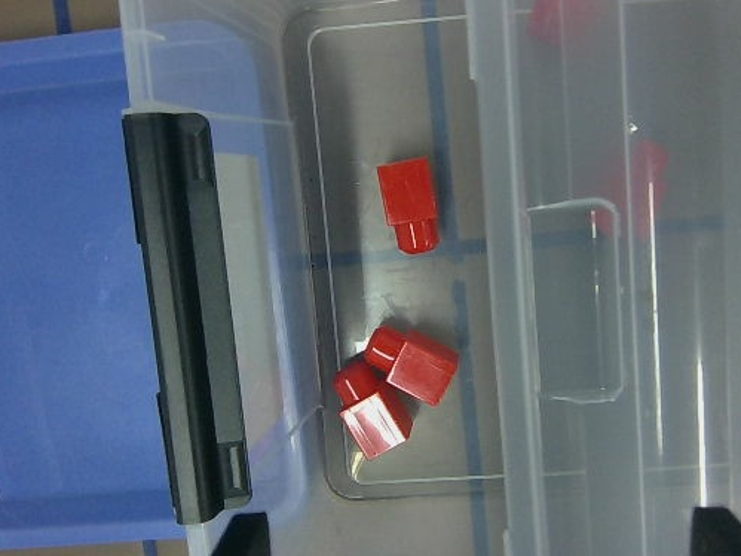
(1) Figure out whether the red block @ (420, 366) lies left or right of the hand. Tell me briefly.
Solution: Hmm, left.
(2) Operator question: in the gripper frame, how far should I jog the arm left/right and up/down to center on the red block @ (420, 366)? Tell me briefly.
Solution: You'd move 1.6 cm to the left and 2.8 cm down.
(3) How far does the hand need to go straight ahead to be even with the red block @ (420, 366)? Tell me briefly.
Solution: 26.3 cm or so.
